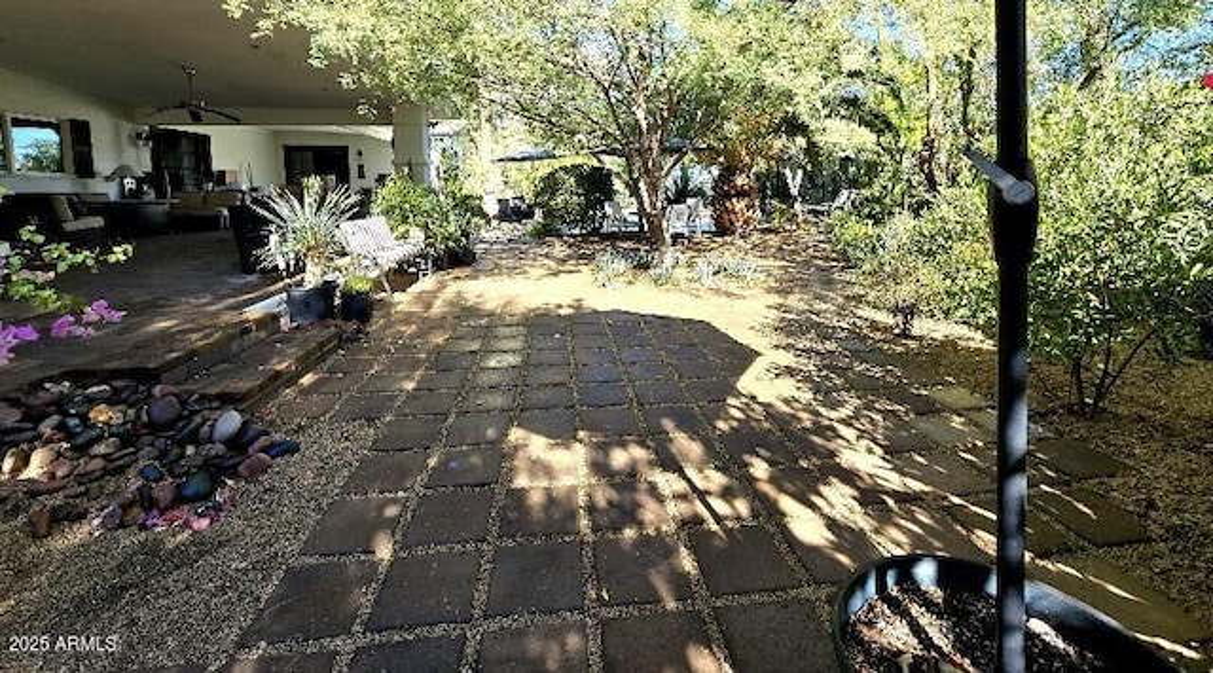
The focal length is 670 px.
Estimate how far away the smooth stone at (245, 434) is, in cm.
298.6
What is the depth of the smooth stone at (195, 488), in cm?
254.5
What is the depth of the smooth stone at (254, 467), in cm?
277.3
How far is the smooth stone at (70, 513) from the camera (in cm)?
239.5
